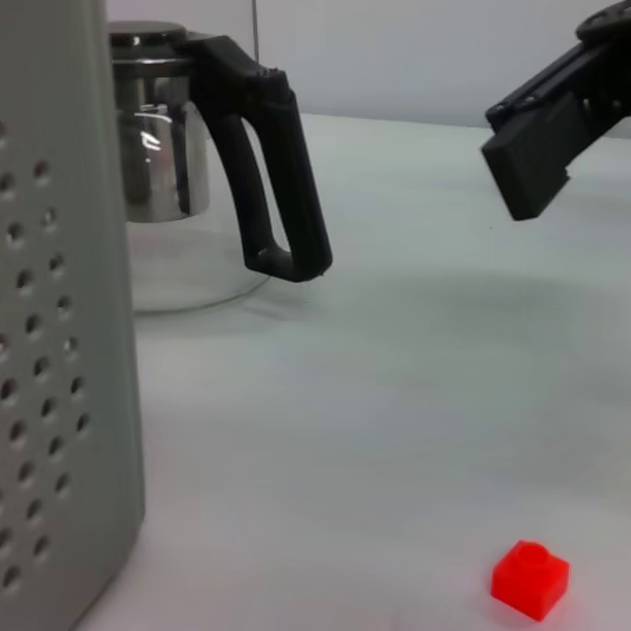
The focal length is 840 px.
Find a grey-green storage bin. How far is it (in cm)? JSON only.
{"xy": [20, 327], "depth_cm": 17.4}
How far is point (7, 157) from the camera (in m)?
0.163
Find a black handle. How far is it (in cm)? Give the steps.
Position in the image: (298, 181)
Edge pixels: (223, 37), (303, 280)
Size in pixels = √((303 − 223)² + (280 − 37)²) = 256 px
Real size ≈ 10.9 cm
Depth = focal length × real size / size in pixels = 840 × 10.9 / 256 = 35.8 cm
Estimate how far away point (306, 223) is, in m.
0.365
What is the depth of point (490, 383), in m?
0.339
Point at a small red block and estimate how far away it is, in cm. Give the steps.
Position in the image: (532, 579)
Edge pixels: (500, 559), (559, 600)
Size in pixels = √((559 − 500)² + (600 − 559)²) = 72 px
Real size ≈ 1.9 cm
Depth = focal length × real size / size in pixels = 840 × 1.9 / 72 = 22.2 cm
